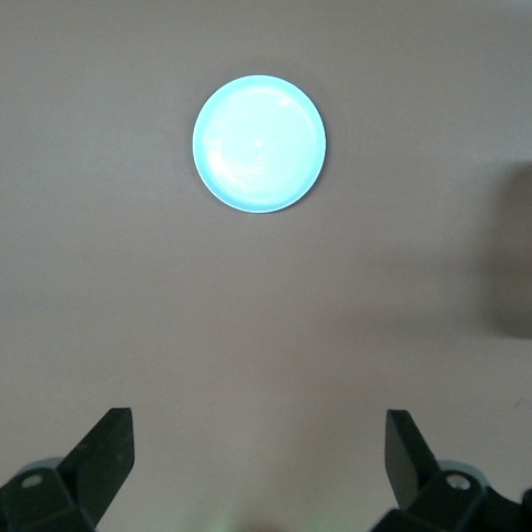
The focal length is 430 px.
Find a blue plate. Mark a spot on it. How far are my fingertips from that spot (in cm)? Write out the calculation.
Where the fingertips would meet: at (259, 433), depth ≈ 16.4 cm
Blue plate: at (258, 143), depth ≈ 60.5 cm
Ahead = object depth − fingertip depth = 60.5 − 16.4 = 44.1 cm
Right of the fingertips ≈ -2.8 cm
Down from the fingertips ≈ -24.2 cm
Distance = √(ahead² + right² + down²) = √(44.1² + (-2.8)² + (-24.2)²) = 50.4 cm
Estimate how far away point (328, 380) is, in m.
0.66
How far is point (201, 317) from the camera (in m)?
0.66
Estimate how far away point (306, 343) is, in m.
0.65
